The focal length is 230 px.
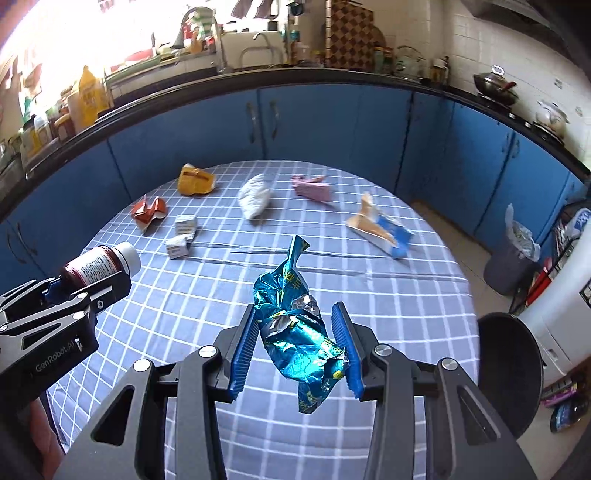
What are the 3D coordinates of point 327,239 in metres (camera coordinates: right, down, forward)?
(0.039, -0.013, 0.273)

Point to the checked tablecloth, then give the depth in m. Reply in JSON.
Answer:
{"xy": [207, 281], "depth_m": 0.234}

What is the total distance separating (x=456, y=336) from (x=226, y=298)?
0.24 meters

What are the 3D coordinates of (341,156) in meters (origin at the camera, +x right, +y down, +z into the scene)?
(0.165, -0.339, 0.757)

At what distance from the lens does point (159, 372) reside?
0.07 meters

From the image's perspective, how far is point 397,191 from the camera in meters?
1.15

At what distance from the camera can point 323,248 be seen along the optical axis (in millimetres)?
262

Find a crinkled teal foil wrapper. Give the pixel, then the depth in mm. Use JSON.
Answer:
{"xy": [296, 321], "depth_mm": 98}

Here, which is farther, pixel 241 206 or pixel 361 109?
pixel 361 109

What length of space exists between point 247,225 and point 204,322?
0.471ft

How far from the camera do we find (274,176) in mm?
385

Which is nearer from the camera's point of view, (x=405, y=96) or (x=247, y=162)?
(x=247, y=162)

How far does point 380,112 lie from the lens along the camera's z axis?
2.350 ft

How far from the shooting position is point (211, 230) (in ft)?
0.96

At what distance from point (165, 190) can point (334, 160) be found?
0.57 meters

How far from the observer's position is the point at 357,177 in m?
0.38

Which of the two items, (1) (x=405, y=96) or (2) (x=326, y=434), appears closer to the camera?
(2) (x=326, y=434)

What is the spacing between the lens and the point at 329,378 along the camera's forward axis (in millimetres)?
77

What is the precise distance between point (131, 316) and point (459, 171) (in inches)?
58.74
